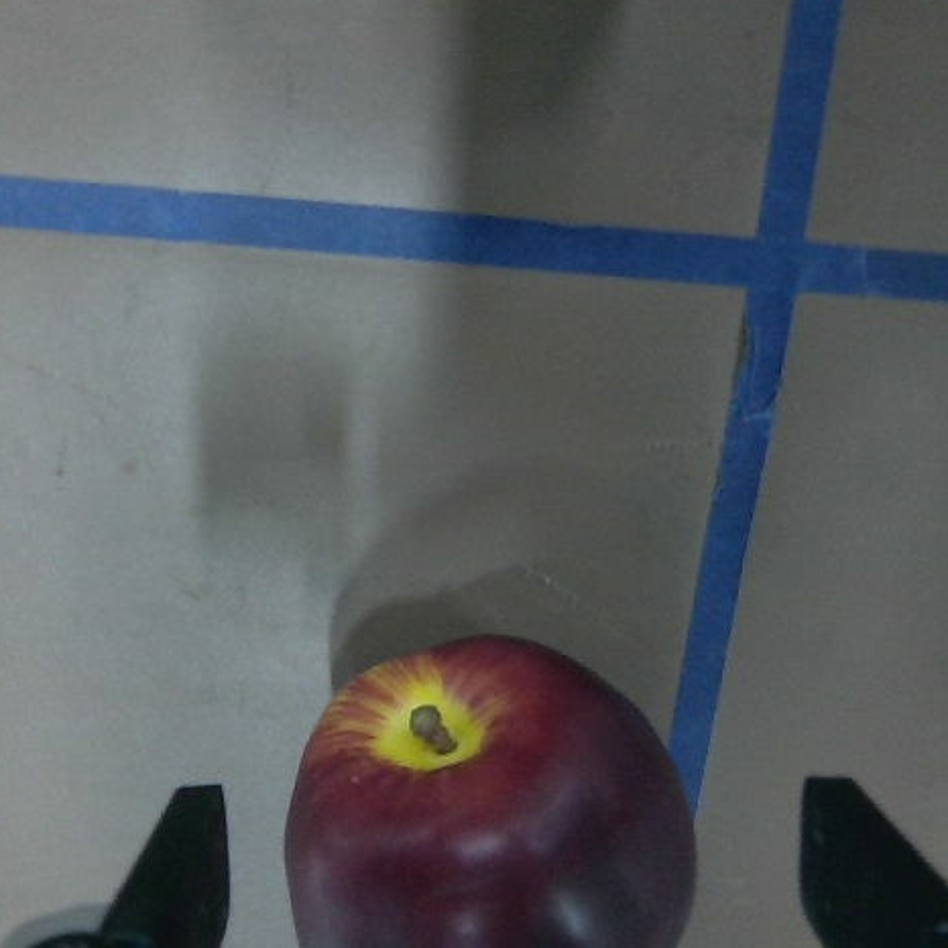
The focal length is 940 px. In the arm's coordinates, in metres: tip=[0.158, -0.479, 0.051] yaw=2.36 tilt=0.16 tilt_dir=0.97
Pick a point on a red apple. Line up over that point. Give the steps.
Red apple: pixel (491, 800)
Where the gripper would land: (503, 777)
Offset right in the picture ~ -0.002 m
Offset up in the picture ~ -0.004 m
Picture right, in the arm's axes = (cos(yaw), sin(yaw)) = (cos(2.36), sin(2.36)) = (-0.710, 0.704)
Picture up, in the arm's axes = (-sin(yaw), cos(yaw)) = (-0.704, -0.710)
Move = offset right * picture right + offset up * picture up = -0.002 * (-0.710, 0.704) + (-0.004) * (-0.704, -0.710) = (0.004, 0.001) m
Goal = tip + move = (0.158, -0.479) + (0.004, 0.001) = (0.162, -0.478) m
Distance to move = sqrt(0.004**2 + 0.001**2) = 0.004 m
Already lined up (within 0.02 m)? 0.004 < 0.02, so yes
